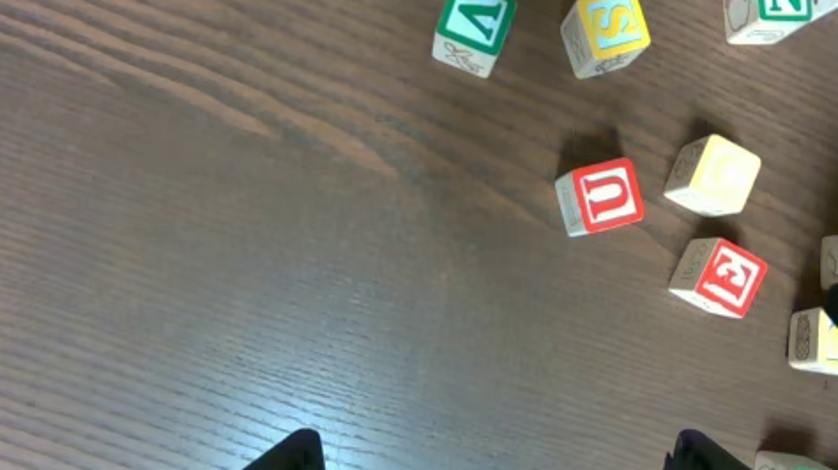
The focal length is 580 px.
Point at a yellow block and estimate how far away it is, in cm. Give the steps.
Pixel: (612, 13)
Opposite edges: (585, 31), (642, 15)
Size in the image = √((642 − 585)² + (31 − 15)²) = 59 px
Physical size ≈ 2.9 cm
Depth = focal length × physical size / size in the image = 580 × 2.9 / 59 = 28.5 cm
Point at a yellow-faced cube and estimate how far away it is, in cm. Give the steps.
Pixel: (713, 174)
Opposite edges: (678, 161), (749, 193)
Size in the image = √((749 − 678)² + (193 − 161)²) = 78 px
Physical size ≈ 3.7 cm
Depth = focal length × physical size / size in the image = 580 × 3.7 / 78 = 27.5 cm
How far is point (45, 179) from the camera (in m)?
0.26
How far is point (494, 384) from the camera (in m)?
0.29
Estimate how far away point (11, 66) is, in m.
0.26
